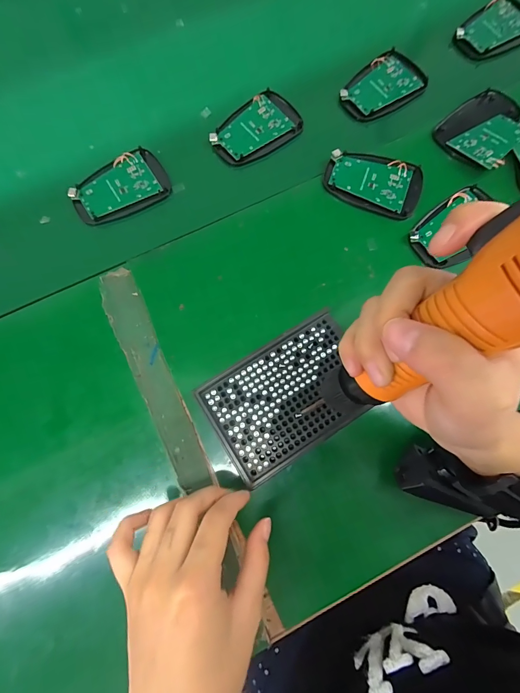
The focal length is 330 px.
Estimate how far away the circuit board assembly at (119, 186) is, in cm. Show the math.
Edges: (78, 214), (162, 165)
Actual span: about 10.0 cm
Span in pixels = sqrt((162 - 78)^2 + (214 - 165)^2) = 97 px
Distance from the camera = focal length * actual span / span in pixels = 330 * 10.0 / 97 = 34.0 cm
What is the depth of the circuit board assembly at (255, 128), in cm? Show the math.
Edges: (221, 158), (291, 104)
Actual span: about 9.5 cm
Span in pixels = sqrt((291 - 221)^2 + (158 - 104)^2) = 88 px
Distance from the camera = focal length * actual span / span in pixels = 330 * 9.5 / 88 = 35.6 cm
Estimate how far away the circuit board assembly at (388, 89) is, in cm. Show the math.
Edges: (350, 115), (413, 62)
Actual span: about 9.2 cm
Span in pixels = sqrt((413 - 350)^2 + (115 - 62)^2) = 82 px
Distance from the camera = focal length * actual span / span in pixels = 330 * 9.2 / 82 = 37.0 cm
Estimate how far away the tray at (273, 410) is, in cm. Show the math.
Edges: (206, 416), (340, 330)
Actual span: about 13.5 cm
Span in pixels = sqrt((340 - 206)^2 + (416 - 330)^2) = 159 px
Distance from the camera = focal length * actual span / span in pixels = 330 * 13.5 / 159 = 28.0 cm
